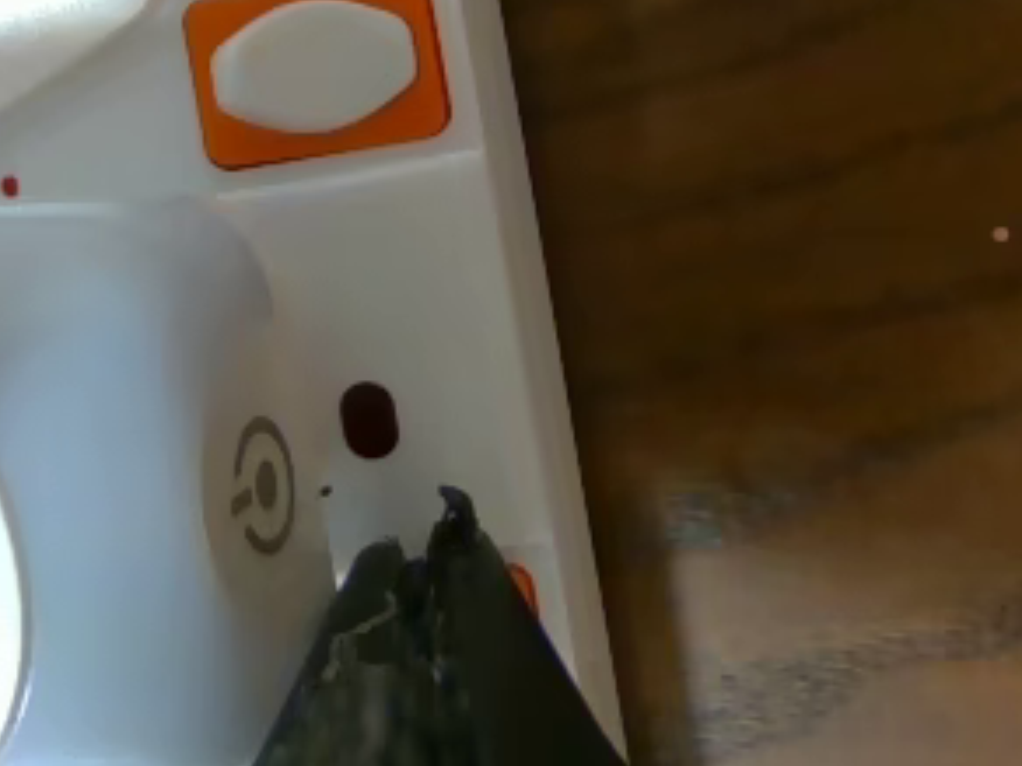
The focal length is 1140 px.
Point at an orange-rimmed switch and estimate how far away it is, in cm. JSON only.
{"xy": [320, 71], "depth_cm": 10.0}
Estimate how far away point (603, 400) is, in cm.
11.6
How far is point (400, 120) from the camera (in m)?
0.100
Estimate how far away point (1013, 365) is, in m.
0.104
